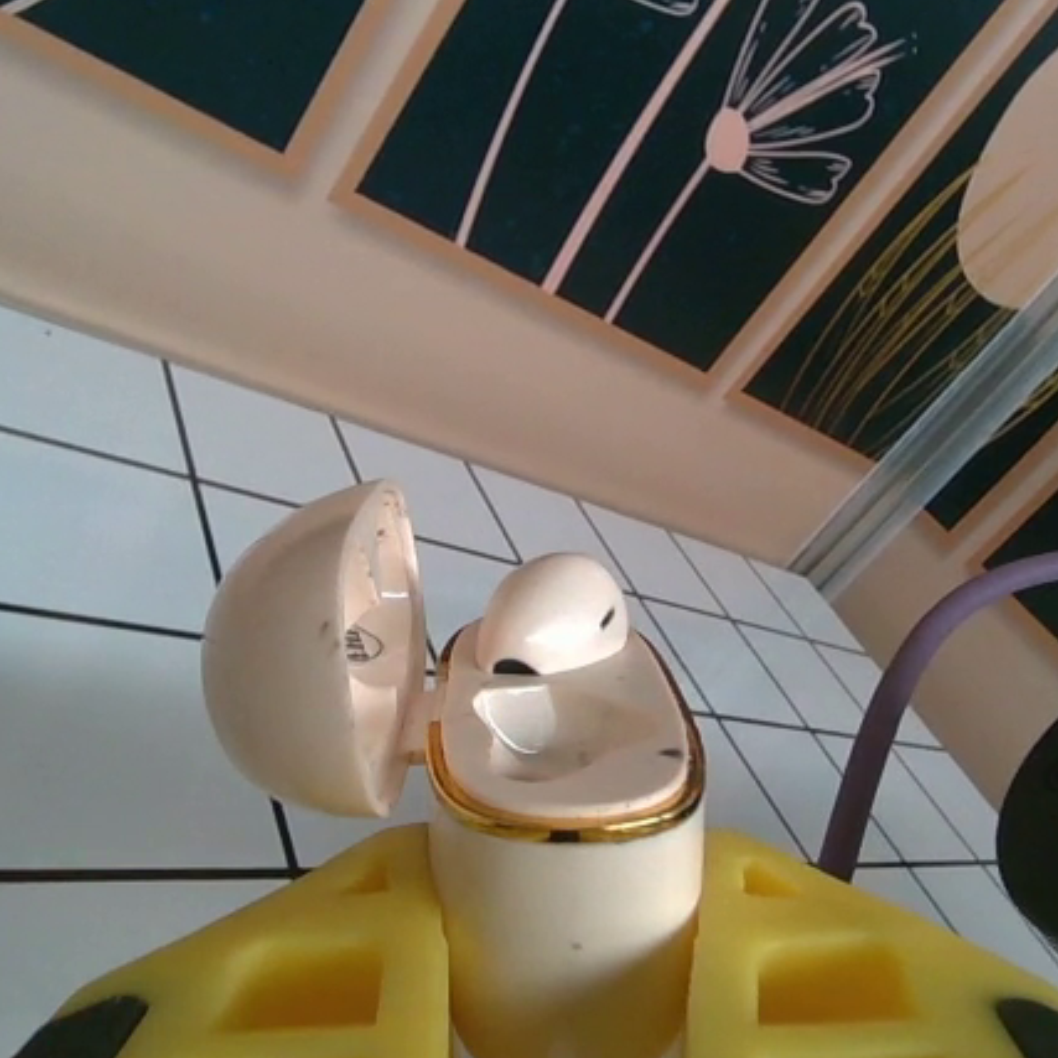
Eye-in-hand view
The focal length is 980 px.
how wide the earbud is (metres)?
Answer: It's about 0.015 metres across.
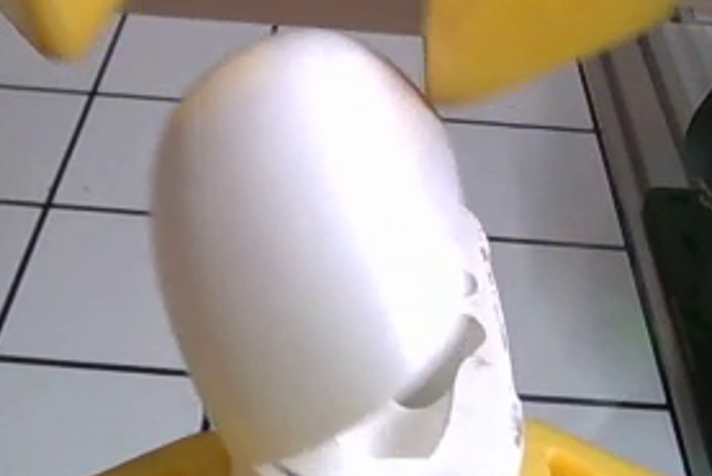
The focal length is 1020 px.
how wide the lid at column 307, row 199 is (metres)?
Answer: It's about 0.022 metres across.
